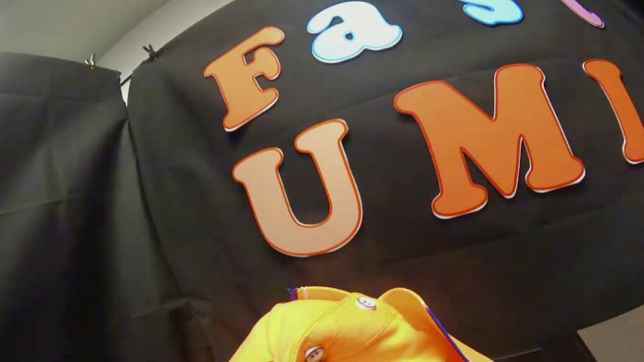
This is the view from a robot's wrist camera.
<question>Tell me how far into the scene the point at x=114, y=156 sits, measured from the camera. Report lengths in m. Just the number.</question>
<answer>0.776</answer>
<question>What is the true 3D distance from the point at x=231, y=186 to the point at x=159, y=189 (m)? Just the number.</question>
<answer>0.251</answer>
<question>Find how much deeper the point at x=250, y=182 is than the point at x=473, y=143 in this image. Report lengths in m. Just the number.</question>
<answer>0.175</answer>
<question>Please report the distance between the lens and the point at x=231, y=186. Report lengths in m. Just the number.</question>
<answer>0.786</answer>
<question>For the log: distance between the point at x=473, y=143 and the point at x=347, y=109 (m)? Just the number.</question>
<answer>0.300</answer>
